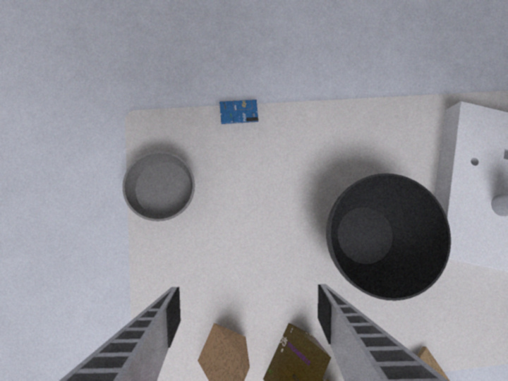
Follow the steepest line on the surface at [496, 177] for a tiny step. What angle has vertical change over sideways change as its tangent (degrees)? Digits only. 0
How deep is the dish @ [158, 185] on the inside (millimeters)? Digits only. 25
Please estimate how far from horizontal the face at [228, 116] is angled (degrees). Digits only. 0
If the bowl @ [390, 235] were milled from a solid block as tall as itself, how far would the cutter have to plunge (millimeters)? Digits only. 67
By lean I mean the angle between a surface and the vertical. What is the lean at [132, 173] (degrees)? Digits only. 11
